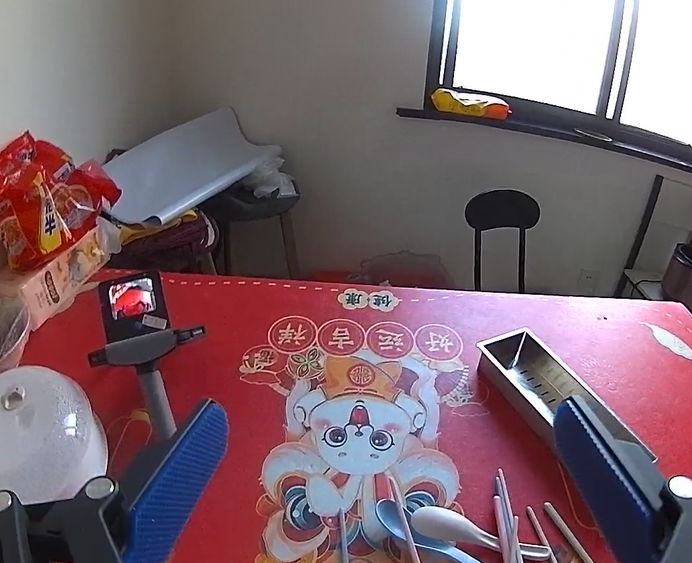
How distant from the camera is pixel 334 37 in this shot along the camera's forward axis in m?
1.125

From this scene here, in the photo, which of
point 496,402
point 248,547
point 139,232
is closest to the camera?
point 248,547

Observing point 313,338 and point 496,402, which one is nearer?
point 496,402

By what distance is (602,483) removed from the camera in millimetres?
75

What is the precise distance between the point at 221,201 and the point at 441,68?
84.4 cm

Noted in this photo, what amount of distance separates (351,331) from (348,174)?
2.780 feet

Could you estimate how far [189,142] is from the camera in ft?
3.549

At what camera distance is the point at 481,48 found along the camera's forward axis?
3.961 feet

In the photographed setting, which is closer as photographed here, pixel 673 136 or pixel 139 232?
pixel 139 232

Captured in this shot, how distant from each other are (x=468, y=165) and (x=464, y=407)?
101.4 centimetres

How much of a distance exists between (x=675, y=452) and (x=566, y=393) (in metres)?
0.197

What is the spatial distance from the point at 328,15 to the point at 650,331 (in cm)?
122.2

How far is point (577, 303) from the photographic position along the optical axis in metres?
0.699

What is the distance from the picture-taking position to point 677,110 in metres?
1.210

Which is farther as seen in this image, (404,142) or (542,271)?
(542,271)

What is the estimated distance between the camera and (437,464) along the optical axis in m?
0.427

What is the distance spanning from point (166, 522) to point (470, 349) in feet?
1.852

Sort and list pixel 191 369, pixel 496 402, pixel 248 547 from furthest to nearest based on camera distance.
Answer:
pixel 191 369 > pixel 496 402 > pixel 248 547

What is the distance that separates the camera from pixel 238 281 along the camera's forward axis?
0.734 m

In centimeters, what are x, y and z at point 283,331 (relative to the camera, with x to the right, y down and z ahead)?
(-9.6, 7.5, 62.1)

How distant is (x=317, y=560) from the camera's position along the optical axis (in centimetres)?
33.0

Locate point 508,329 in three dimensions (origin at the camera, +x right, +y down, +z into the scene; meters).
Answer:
(0.266, 0.079, 0.634)

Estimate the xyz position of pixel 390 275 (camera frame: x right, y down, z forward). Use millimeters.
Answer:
(157, -20, 1449)
